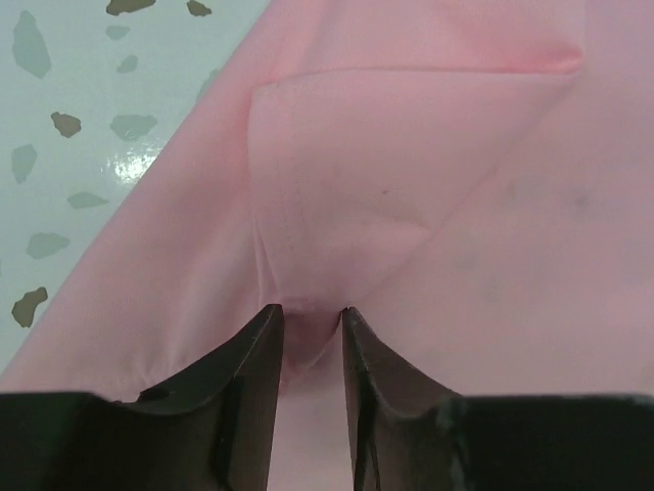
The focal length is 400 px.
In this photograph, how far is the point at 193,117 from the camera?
0.477ft

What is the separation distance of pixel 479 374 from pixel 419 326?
3.4 cm

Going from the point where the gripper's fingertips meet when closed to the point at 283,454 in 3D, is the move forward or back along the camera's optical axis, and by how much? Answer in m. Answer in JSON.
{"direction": "forward", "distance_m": 0.024}

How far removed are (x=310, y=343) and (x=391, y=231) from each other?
0.180 feet

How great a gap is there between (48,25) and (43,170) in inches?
2.04

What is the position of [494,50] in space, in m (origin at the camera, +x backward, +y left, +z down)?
(-0.142, -0.058, -0.071)

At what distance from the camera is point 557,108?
149 millimetres

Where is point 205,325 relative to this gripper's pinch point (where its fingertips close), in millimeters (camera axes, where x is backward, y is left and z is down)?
(-6, 41, 5)

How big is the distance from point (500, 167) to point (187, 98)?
0.121 m

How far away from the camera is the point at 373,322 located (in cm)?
16.2

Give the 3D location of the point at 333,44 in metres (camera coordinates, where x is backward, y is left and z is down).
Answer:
(-0.141, 0.000, -0.073)

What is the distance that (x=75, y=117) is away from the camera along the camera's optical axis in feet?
0.484

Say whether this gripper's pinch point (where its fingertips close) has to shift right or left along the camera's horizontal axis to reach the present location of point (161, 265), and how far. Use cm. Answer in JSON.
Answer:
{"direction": "left", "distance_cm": 5.8}

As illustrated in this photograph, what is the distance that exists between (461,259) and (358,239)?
4.4 centimetres

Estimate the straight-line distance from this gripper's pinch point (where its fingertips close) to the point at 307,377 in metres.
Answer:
0.034

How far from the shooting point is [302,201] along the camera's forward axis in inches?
5.67

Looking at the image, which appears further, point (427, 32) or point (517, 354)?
point (517, 354)

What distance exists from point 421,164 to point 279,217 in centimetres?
5.5

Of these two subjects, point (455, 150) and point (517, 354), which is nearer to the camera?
point (455, 150)

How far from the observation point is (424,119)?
5.54 inches

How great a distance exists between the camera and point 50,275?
0.518 ft

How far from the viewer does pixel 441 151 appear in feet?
0.470

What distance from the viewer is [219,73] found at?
5.71 inches

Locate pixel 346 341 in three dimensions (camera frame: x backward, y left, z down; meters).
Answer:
(-0.122, -0.004, 0.028)
